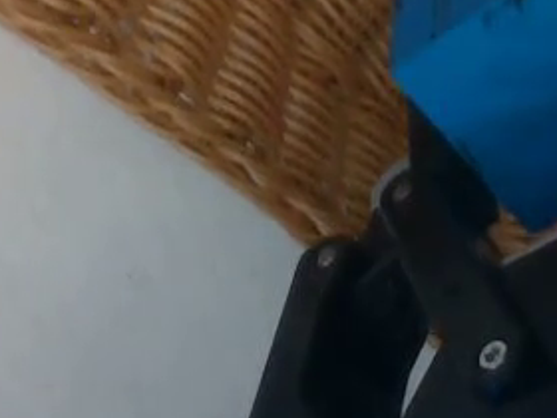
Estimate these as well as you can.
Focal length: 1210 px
Measure how far the surface at (154, 46) and the surface at (88, 391) are from each other. 0.182 m.
If you measured straight from the surface at (56, 170) to the surface at (138, 2) with a ruler, what would you get? 0.097 m.
Seen from the camera, which is farther off, the surface at (48, 80) or the surface at (88, 391)? The surface at (88, 391).
